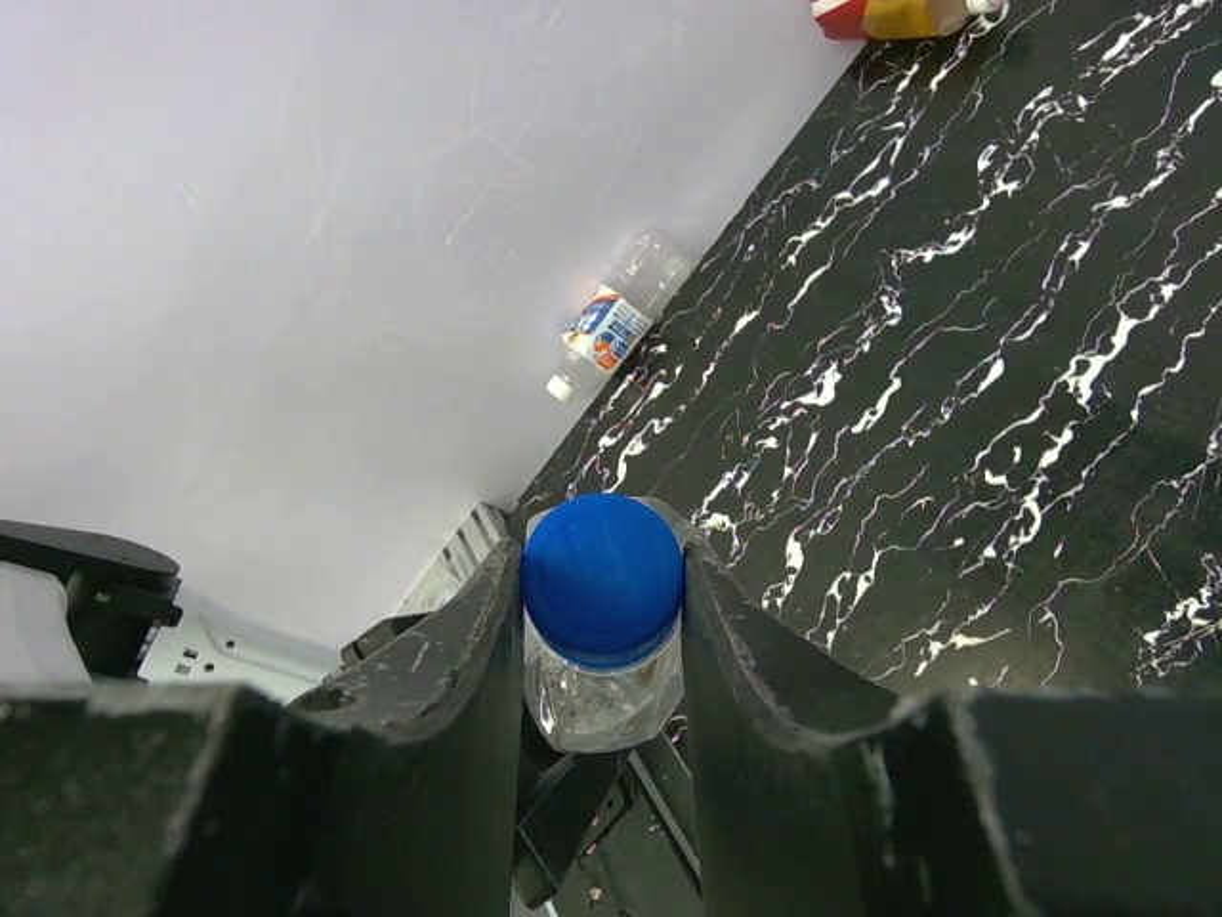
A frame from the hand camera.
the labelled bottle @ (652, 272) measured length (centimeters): 19.6
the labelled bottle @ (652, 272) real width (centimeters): 6.2
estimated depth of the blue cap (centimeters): 13.3
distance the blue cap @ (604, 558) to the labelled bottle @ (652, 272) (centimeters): 67.7
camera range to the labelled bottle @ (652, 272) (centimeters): 77.3
